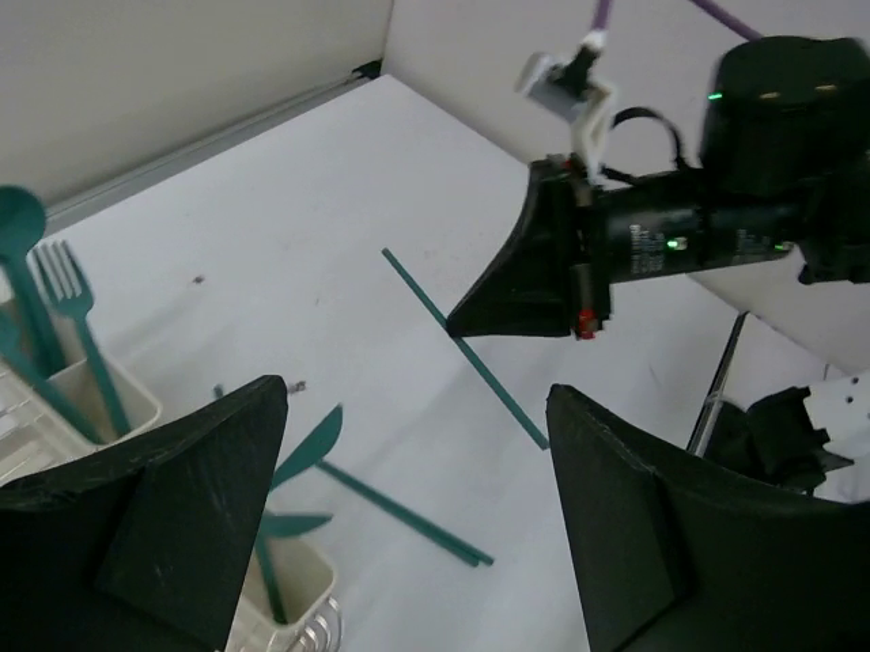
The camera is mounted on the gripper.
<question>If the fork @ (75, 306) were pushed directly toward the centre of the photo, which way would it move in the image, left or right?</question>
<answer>right</answer>
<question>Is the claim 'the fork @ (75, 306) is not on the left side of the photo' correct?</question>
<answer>no</answer>
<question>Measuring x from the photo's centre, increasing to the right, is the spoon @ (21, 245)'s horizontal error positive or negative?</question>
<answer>negative</answer>
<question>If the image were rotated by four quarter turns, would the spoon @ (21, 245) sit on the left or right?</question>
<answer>left</answer>
